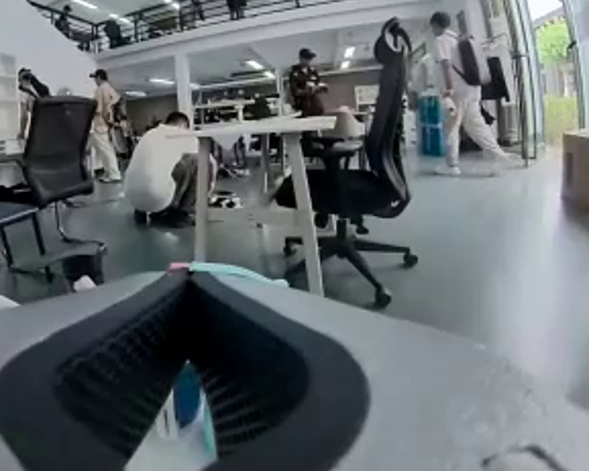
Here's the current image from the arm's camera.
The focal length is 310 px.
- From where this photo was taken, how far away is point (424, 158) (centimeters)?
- 439.1 centimeters
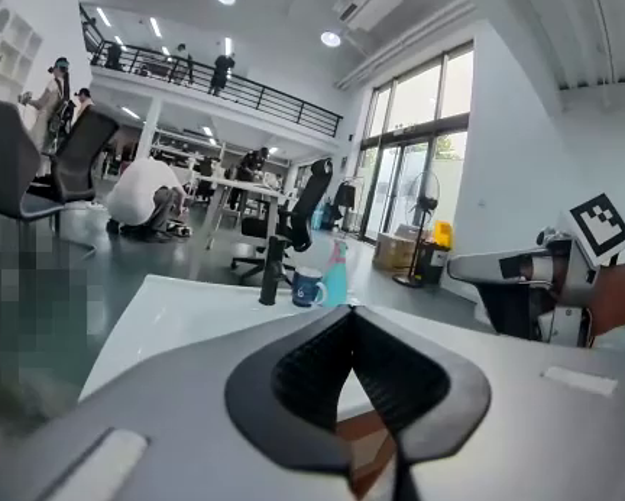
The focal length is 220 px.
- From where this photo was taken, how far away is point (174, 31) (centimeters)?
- 396.0 centimeters
